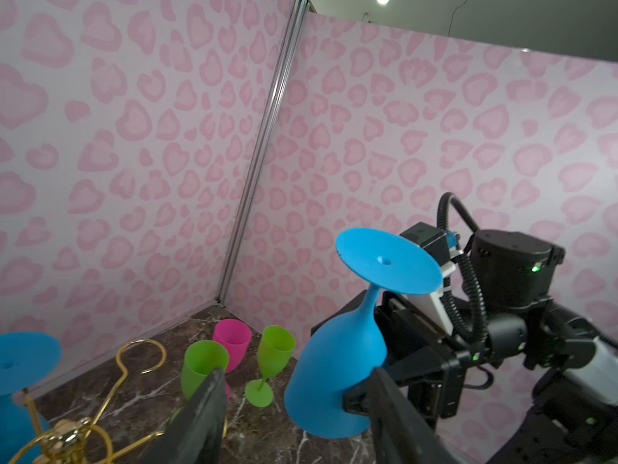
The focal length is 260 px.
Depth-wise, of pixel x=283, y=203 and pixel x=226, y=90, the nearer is pixel x=226, y=90.
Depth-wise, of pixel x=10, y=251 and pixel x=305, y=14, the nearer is pixel x=10, y=251.
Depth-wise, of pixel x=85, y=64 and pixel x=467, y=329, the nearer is pixel x=467, y=329.
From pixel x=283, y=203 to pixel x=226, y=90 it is 353 millimeters.
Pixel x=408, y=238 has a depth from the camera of 230 millimeters.
